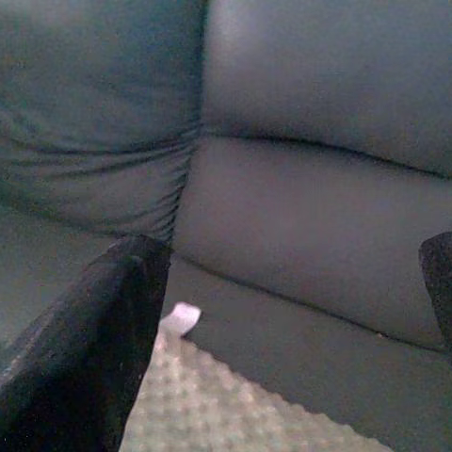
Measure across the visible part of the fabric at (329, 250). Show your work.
Actual size ≈ 25.6 cm
Endpoints: (314, 305), (356, 155)
Apparent size = sqrt((356 - 314)^2 + (305 - 155)^2) = 156 px
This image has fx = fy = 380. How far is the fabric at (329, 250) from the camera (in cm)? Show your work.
Distance from the camera = focal length * actual size / apparent size = 380 * 25.6 / 156 = 62.4 cm
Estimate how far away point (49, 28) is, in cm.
68.2
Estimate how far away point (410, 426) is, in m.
0.47
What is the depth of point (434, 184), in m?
0.58
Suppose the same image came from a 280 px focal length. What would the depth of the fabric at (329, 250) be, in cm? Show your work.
Distance from the camera = focal length * actual size / apparent size = 280 * 25.6 / 156 = 45.9 cm
